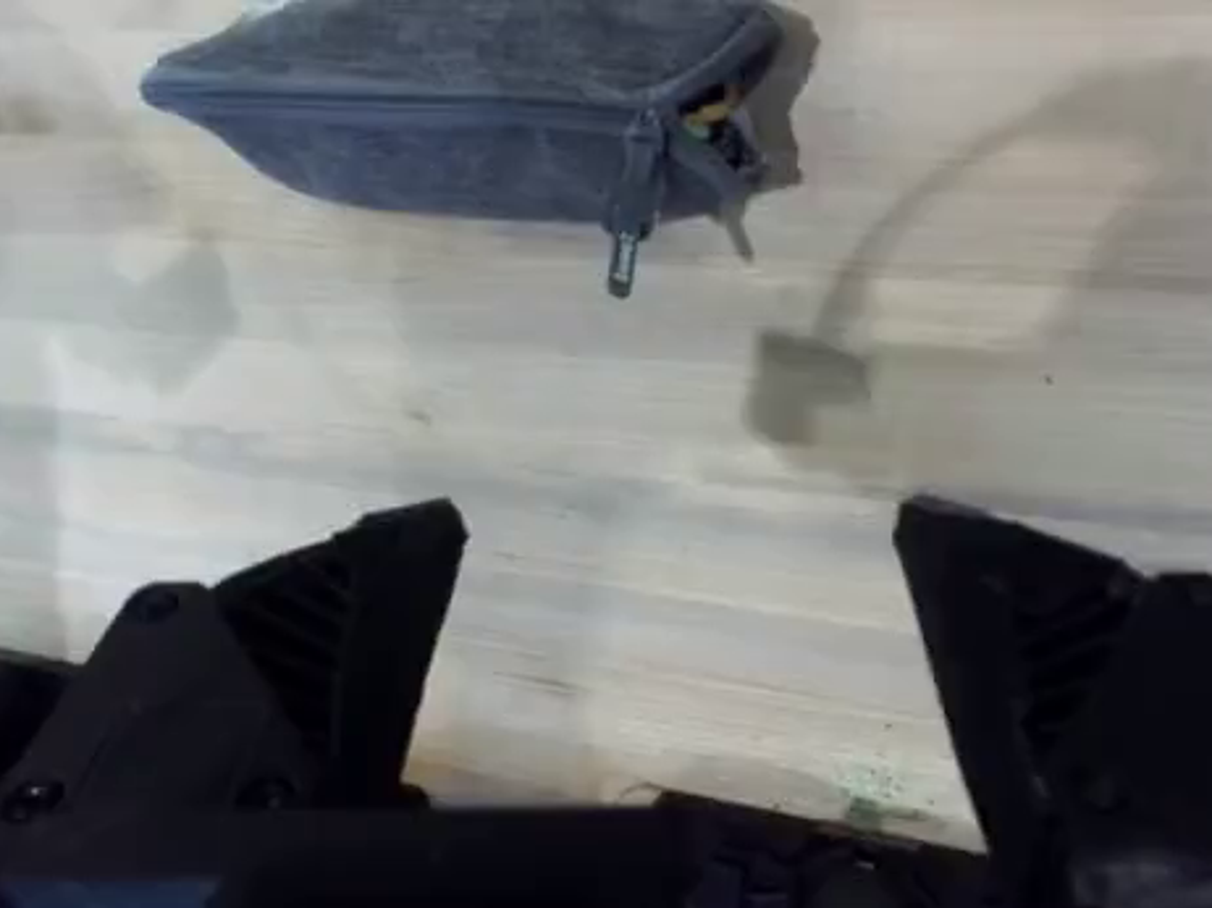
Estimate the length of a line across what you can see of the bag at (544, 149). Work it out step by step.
True span ≈ 21.5 cm
Edge pixels: (232, 149), (796, 149)
Span in pixels = 796 − 232 = 564 px
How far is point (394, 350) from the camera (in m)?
0.44
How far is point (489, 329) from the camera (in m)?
0.42
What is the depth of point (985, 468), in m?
0.37
